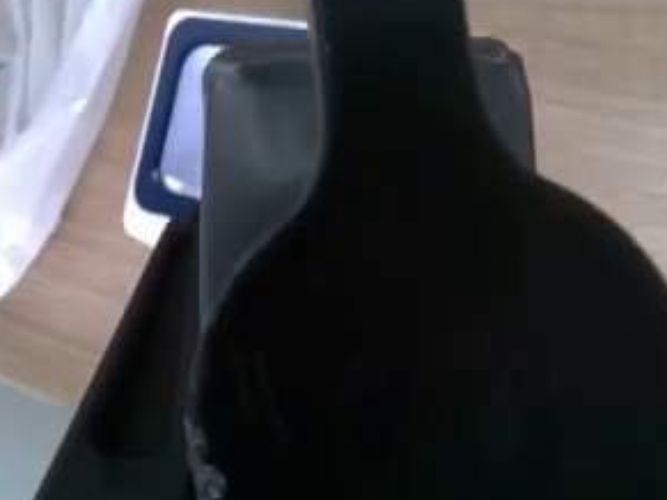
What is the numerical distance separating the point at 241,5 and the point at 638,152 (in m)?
0.216

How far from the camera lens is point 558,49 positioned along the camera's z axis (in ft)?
1.104

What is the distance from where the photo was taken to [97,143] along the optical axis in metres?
0.417

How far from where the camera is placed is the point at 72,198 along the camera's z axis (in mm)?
415

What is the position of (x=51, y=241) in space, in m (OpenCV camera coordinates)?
(-0.159, -0.005, 0.413)

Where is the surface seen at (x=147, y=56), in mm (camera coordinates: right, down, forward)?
(-106, -110, 422)

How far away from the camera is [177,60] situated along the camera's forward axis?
0.337 meters

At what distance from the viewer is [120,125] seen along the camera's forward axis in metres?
0.416

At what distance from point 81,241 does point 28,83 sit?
117mm

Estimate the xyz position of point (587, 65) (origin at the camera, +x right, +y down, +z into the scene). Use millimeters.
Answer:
(107, -78, 330)

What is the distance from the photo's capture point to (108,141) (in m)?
0.415

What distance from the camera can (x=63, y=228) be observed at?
0.412 metres

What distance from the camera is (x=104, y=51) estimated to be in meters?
0.381

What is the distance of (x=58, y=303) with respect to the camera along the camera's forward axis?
40.0 centimetres
